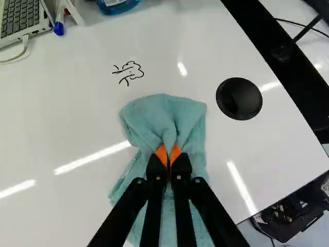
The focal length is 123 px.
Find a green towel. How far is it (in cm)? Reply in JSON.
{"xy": [163, 116], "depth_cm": 19.8}
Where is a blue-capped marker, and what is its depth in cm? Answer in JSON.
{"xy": [59, 20], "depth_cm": 27.3}
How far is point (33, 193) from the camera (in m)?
0.201
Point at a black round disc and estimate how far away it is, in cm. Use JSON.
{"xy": [238, 99], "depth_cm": 23.8}
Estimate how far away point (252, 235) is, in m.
0.837
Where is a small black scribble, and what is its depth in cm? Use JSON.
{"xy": [129, 72], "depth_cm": 25.5}
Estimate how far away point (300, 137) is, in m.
0.222
